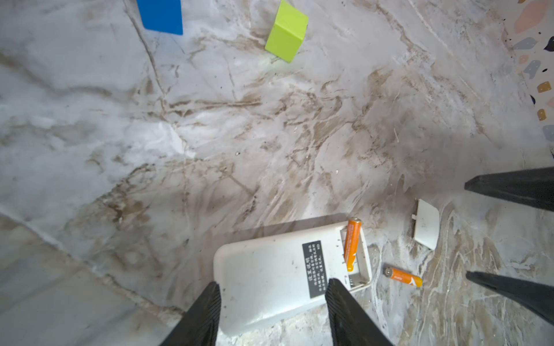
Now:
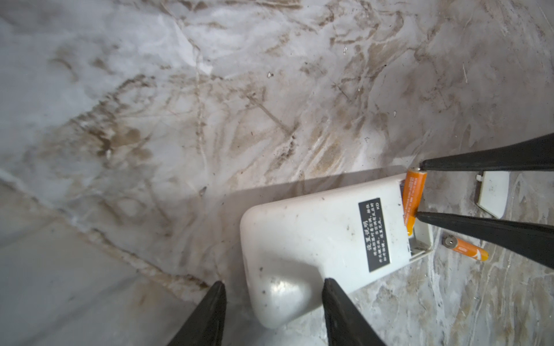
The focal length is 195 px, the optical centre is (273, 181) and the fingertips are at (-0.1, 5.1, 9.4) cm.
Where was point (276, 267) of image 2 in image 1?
[235, 289]
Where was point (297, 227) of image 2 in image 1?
[253, 261]
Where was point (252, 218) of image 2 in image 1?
[220, 254]
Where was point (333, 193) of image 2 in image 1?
[282, 236]
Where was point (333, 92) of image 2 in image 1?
[287, 161]
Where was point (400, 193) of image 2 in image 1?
[340, 237]
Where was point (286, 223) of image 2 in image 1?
[244, 258]
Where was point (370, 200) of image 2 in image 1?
[312, 242]
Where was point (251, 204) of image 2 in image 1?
[220, 245]
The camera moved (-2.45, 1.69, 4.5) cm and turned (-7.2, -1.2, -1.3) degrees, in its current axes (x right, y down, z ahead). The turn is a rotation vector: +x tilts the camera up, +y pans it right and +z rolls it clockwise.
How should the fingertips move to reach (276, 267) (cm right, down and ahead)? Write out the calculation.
Same point in image 1: (235, 289)
Lens distortion: small
Corrected for the turn = (235, 289) rotated by (7.2, 1.2, 1.3) degrees = (239, 258)
Shift in x = 239 - 276 = -37 px
Pixels from centre = 239 - 273 = -34 px
Depth = (focal length · move right - pixels from centre · move ahead) / shift = (195 · (-2.45) - (-34) · 4.5) / (-37) = (-477.75 - (-153)) / (-37) = -324.75 / (-37) = 8.8 cm
Right of the camera ≈ 0.2 cm
Down from the camera ≈ 3.6 cm
Offset = (right, down, depth) - fingertips = (0.2, 3.6, 8.8) - (-0.1, 5.1, 9.4) = (0.3, -1.5, -0.6) cm
Between the fingers? maybe
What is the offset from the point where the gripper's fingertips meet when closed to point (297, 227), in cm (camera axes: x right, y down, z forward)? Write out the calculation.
Same point in image 1: (253, 261)
Lens distortion: small
Corrected for the turn = (253, 261) rotated by (7.2, 1.2, 1.3) degrees = (256, 233)
Shift in x = 256 - 297 = -41 px
Pixels from centre = 256 - 273 = -17 px
Depth = (focal length · move right - pixels from centre · move ahead) / shift = (195 · (-2.45) - (-17) · 4.5) / (-41) = (-477.75 - (-76.5)) / (-41) = -401.25 / (-41) = 9.8 cm
Right of the camera = (x - centre x) · depth / focal length = (297 - 273) · 9.8 / 195 = 1.2 cm
Down from the camera = (y - centre y) · depth / focal length = (227 - 181) · 9.8 / 195 = 2.3 cm
Offset = (right, down, depth) - fingertips = (1.2, 2.3, 9.8) - (-0.1, 5.1, 9.4) = (1.3, -2.8, 0.4) cm
Between the fingers? no
